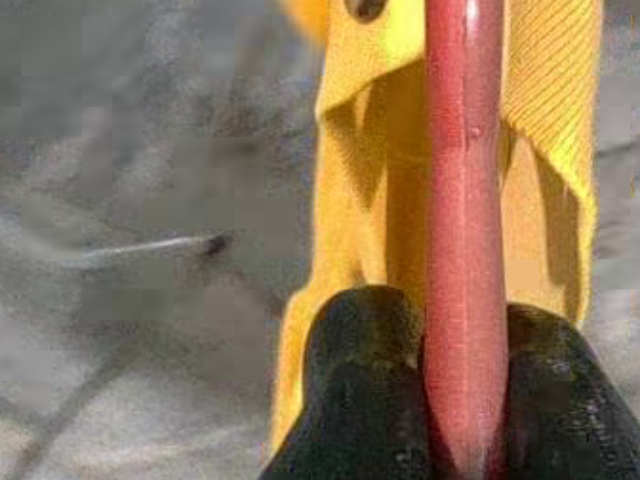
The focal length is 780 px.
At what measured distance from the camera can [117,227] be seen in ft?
3.46

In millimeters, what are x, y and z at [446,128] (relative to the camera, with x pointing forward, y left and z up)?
(75, -12, 11)

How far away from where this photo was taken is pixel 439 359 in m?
0.07

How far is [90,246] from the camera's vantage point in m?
1.03

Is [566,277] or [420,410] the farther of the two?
[566,277]

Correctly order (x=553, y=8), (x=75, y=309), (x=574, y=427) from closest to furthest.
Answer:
1. (x=574, y=427)
2. (x=553, y=8)
3. (x=75, y=309)

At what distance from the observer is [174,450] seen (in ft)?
2.79

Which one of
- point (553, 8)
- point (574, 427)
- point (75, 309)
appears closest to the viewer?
point (574, 427)

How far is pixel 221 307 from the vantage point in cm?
97.2

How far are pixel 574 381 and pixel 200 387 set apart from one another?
0.86 m

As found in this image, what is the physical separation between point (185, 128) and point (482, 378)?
1.16 m

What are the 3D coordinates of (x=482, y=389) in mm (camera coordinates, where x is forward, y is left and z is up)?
(70, -15, -14)

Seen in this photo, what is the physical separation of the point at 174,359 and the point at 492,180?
880mm

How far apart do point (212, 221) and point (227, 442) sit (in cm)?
32.8

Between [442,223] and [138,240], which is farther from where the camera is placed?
[138,240]

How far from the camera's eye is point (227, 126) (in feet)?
3.94

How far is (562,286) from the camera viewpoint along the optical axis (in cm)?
12.0

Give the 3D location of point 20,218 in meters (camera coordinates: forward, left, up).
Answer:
(1.067, 0.394, 0.027)

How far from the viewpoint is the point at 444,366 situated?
71mm

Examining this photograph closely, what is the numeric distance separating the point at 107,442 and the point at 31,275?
0.26 metres

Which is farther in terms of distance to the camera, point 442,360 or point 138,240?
point 138,240

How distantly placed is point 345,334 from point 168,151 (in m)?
1.11

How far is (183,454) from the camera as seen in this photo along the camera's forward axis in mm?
849
